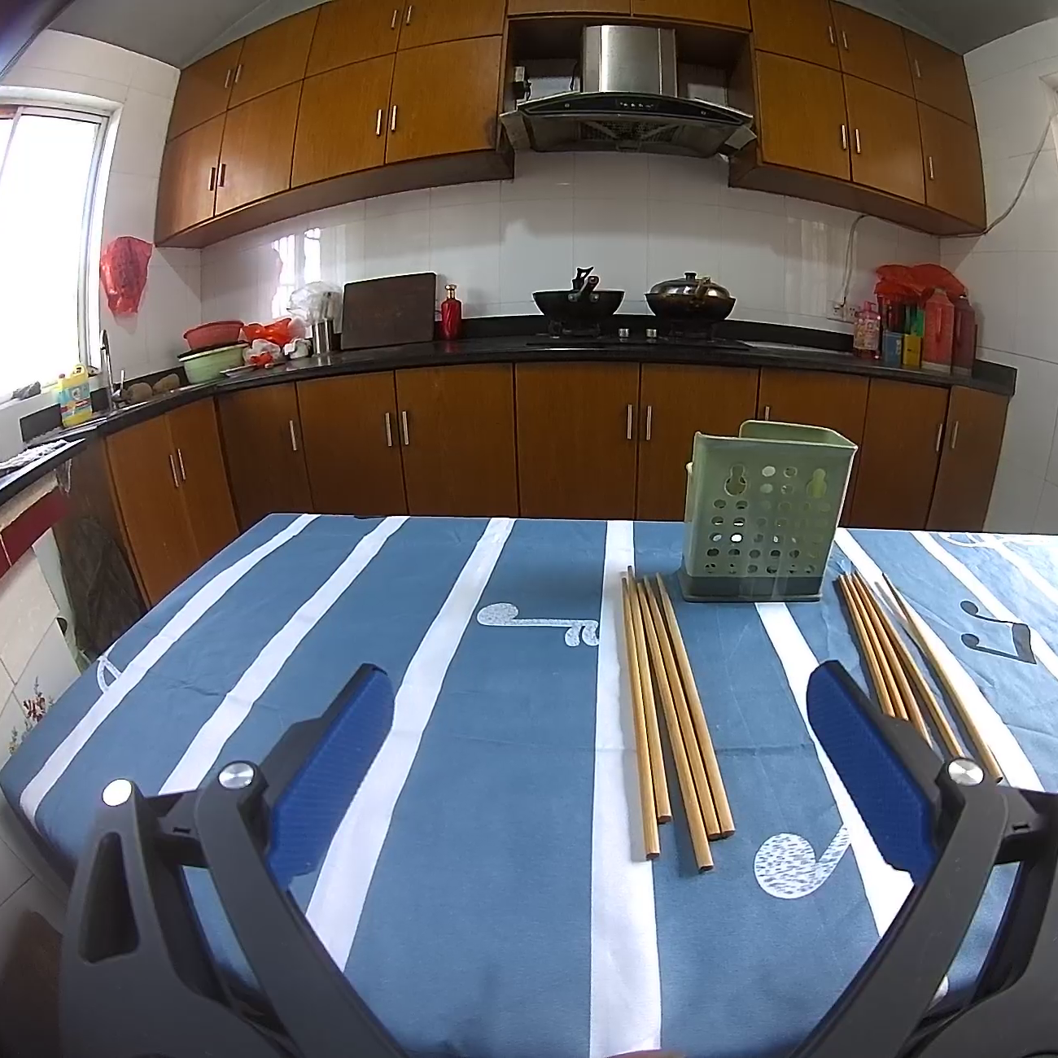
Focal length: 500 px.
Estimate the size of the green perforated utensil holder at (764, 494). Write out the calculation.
True span ~ 15.0 cm
Edges: (760, 601), (775, 422)
Apparent span = sqrt((775 - 760)**2 + (601 - 422)**2) = 180 px
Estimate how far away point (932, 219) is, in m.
1.443
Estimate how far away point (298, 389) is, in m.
1.348
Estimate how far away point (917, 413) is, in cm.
146.1
